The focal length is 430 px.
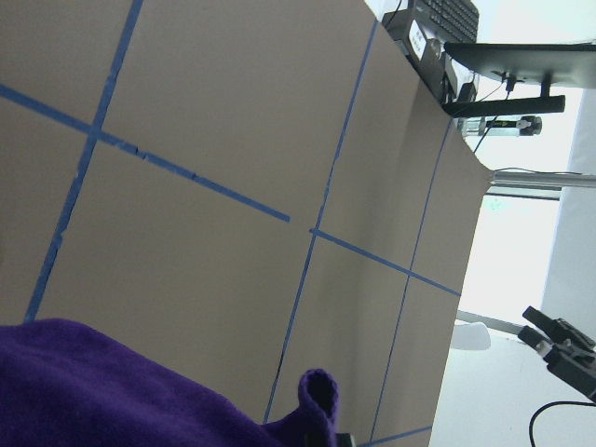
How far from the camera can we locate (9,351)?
8.22 inches

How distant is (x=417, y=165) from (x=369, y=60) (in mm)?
307

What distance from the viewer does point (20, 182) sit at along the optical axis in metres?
0.390

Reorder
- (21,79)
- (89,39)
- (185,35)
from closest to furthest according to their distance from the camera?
(21,79) → (89,39) → (185,35)

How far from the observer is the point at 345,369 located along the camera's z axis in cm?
88.3

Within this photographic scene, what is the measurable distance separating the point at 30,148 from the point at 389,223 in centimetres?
70.8

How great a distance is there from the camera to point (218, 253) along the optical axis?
0.581 meters

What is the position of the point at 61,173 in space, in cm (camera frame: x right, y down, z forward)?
(-22.8, -5.0, 41.6)

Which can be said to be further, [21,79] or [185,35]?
[185,35]

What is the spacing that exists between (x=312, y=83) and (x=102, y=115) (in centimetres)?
34.6

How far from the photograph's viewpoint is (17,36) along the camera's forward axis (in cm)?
37.2

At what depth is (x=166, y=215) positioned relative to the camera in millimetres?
511

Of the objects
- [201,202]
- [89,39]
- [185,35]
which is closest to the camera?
[89,39]

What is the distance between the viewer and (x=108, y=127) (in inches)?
17.52

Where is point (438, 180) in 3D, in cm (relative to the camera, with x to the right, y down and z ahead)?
(35.8, -11.8, 111.0)

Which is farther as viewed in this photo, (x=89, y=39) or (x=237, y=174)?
(x=237, y=174)

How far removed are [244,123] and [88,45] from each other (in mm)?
214

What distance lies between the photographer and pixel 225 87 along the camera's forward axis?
0.553 metres

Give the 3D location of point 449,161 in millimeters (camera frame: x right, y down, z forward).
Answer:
(401, -172, 1153)

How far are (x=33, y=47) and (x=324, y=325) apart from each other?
0.610 metres

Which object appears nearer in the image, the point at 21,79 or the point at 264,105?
the point at 21,79

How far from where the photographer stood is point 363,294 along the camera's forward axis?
0.895 meters

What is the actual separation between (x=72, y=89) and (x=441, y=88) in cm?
98.3
